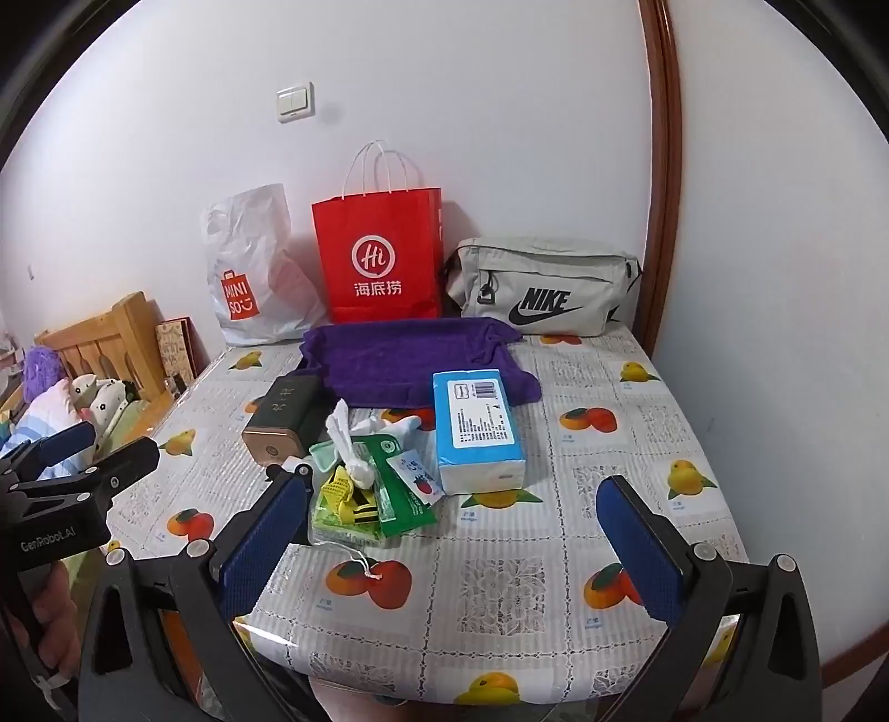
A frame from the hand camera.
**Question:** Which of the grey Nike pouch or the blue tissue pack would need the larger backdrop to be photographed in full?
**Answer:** the grey Nike pouch

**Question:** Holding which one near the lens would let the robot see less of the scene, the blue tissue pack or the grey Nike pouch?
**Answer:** the grey Nike pouch

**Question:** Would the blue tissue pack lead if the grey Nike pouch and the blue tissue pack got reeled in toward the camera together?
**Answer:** yes

